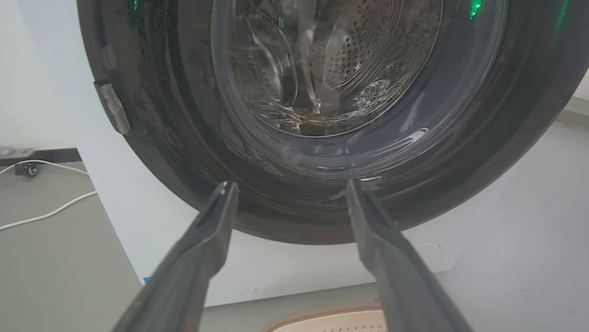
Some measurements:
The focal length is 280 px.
| viewer distance to the surface at (552, 215) (cm) | 80.1 |
| point-to-point distance the surface at (170, 172)–the surface at (230, 62) (cm) | 13.4 |
| camera depth of the surface at (19, 276) (cm) | 61.9 |
| which farther the surface at (568, 209) vs the surface at (170, 172) | surface at (568, 209) |
| camera-to-surface at (97, 141) distance (cm) | 30.2 |
| estimated 3D distance, the surface at (568, 209) to the surface at (42, 168) (cm) | 173.2 |
